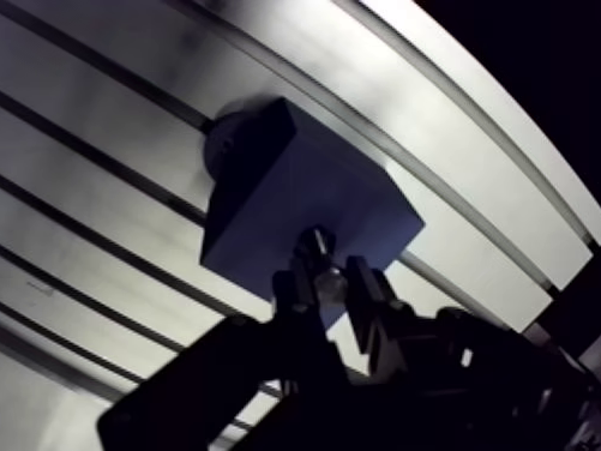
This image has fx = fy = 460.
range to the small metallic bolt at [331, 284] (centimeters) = 17.6
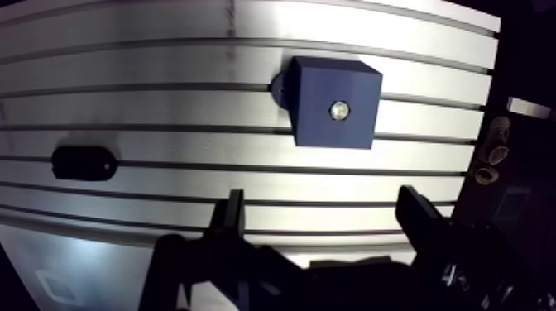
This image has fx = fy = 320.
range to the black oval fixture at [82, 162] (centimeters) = 36.0
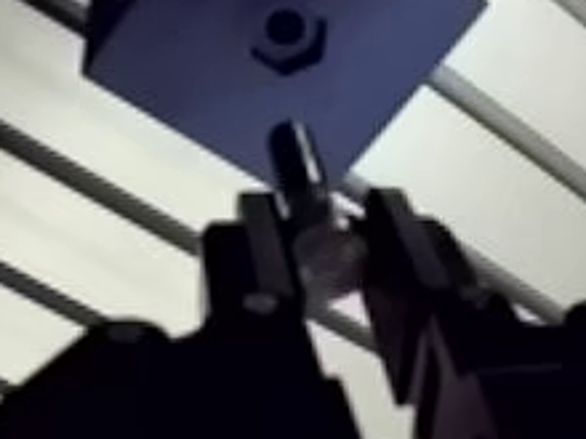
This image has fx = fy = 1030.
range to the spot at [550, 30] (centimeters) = 33.9
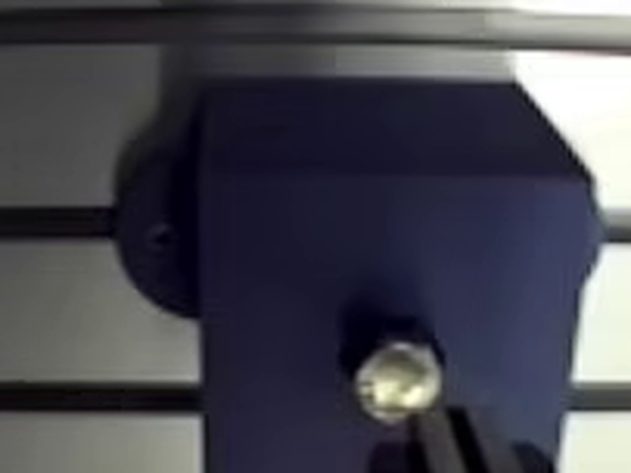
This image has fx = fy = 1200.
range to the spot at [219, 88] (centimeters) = 26.7
